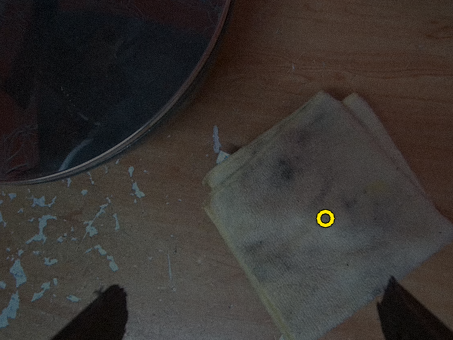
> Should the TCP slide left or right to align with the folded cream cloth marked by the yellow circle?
Right
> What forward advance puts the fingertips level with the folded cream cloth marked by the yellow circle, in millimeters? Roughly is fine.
About 121mm
